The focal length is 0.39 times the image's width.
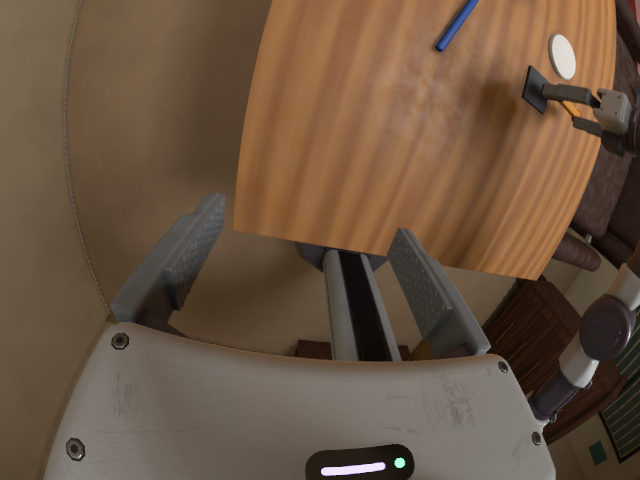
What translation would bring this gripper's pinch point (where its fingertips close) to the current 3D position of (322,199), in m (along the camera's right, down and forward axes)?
(0.009, -0.054, 0.227)

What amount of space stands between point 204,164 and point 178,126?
0.249m

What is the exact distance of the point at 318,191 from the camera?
36.5 centimetres

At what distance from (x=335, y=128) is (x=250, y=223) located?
19.7cm

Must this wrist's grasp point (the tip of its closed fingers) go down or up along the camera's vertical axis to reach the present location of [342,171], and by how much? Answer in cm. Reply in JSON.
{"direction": "up", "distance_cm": 9.2}

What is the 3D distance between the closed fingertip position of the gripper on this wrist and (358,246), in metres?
0.284

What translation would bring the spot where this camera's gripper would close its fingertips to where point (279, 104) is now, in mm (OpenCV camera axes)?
(-50, -174, 149)

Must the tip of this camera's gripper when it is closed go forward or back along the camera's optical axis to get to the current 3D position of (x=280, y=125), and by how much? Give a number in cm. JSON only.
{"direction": "forward", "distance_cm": 16.5}

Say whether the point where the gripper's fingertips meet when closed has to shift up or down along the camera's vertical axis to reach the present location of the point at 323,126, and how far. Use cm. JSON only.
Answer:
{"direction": "up", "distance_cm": 14.8}

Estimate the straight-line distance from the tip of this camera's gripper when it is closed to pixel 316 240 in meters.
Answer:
0.264

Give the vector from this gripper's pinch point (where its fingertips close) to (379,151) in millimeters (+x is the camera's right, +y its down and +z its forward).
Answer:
(91, -121, 191)

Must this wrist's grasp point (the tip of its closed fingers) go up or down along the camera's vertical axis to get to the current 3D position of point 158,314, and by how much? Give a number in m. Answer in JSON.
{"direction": "down", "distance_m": 0.034}

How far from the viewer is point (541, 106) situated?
0.903 ft

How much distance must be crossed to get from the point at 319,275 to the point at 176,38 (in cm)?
157.2

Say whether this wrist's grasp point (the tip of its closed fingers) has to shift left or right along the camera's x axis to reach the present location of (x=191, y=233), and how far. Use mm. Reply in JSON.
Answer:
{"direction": "left", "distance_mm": 48}

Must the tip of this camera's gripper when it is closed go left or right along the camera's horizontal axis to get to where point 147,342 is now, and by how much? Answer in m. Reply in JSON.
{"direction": "left", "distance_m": 0.029}

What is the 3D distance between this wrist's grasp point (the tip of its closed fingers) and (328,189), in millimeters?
229

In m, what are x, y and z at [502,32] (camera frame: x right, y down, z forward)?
(0.299, -0.340, 0.221)

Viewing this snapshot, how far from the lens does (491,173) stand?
356mm

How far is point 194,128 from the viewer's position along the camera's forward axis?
1.023 metres
